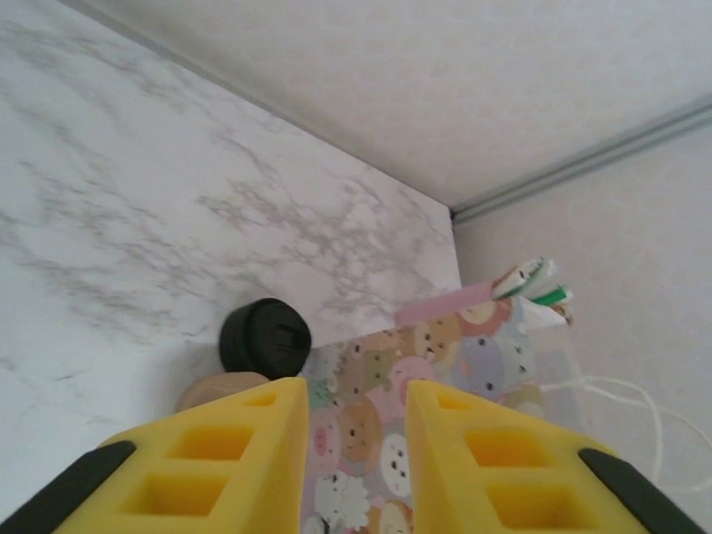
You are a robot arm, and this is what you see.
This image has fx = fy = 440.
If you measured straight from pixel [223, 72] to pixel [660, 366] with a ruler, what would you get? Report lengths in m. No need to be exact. about 0.77m
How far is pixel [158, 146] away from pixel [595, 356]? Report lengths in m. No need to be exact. about 0.73m
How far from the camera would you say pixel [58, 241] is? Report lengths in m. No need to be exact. about 0.36m
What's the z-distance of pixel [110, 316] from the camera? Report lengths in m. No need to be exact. about 0.37m
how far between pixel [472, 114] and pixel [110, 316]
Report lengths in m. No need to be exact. about 0.56m
